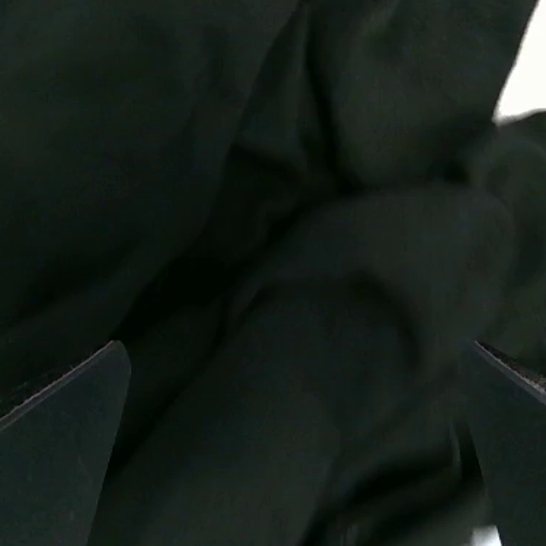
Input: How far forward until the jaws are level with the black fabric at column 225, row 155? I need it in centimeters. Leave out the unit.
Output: 6.8
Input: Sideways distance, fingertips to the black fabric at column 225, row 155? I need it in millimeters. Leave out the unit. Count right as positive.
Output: -22
